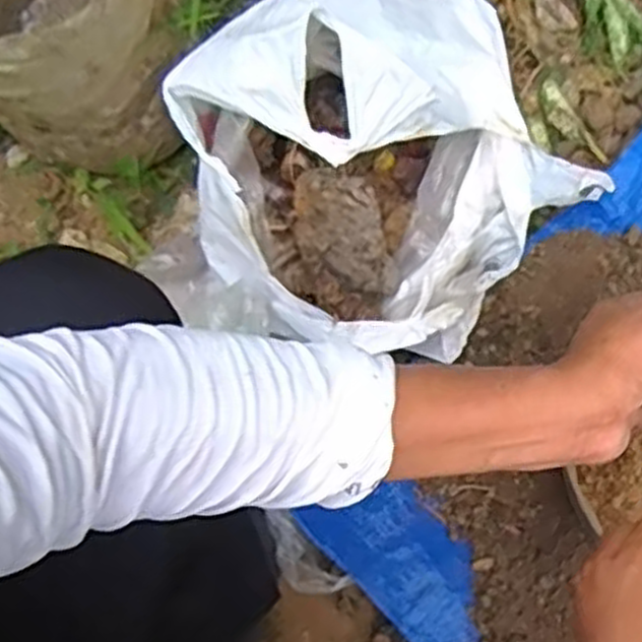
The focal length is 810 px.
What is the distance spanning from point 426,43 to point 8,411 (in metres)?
0.464

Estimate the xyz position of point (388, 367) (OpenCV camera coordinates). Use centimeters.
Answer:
(3.2, 2.1, 35.6)

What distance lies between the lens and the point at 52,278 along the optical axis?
412mm

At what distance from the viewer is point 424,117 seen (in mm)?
619

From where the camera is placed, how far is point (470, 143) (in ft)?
2.241

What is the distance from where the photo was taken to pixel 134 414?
306 millimetres

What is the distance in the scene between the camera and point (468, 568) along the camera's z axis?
67.4 cm

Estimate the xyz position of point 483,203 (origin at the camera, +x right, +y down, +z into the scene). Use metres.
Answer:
(0.143, -0.101, 0.685)

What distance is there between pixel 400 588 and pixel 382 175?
1.193ft

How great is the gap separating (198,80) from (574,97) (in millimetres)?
332

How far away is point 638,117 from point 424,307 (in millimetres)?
268

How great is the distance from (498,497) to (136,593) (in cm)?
35.0

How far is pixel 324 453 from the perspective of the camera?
34.0 centimetres

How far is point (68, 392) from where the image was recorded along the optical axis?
11.60 inches

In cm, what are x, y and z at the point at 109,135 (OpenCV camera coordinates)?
(-16.7, -15.1, 70.8)

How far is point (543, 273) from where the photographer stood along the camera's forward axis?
692 millimetres

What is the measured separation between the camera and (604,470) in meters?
0.552
